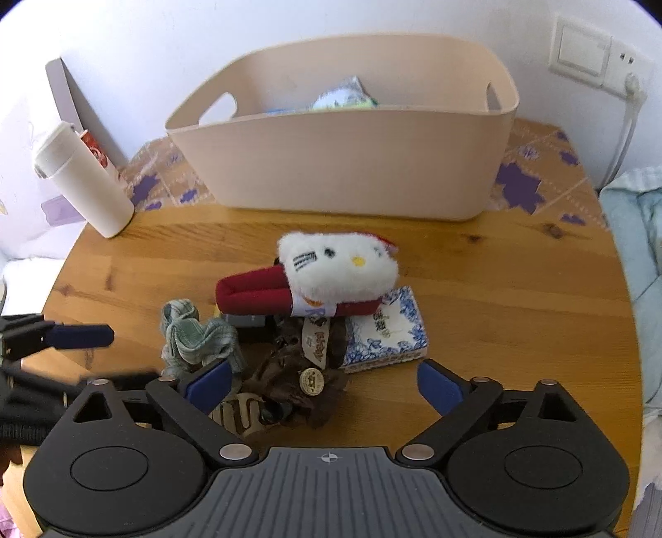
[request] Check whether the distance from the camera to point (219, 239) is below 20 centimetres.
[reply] no
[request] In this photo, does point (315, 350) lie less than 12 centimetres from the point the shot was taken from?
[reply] no
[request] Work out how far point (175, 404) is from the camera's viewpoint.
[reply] roughly 7.2 centimetres
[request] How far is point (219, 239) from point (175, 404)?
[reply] roughly 24.1 centimetres
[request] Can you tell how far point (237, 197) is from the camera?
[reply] roughly 28.8 centimetres
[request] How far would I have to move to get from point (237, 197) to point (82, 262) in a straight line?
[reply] roughly 28.1 centimetres
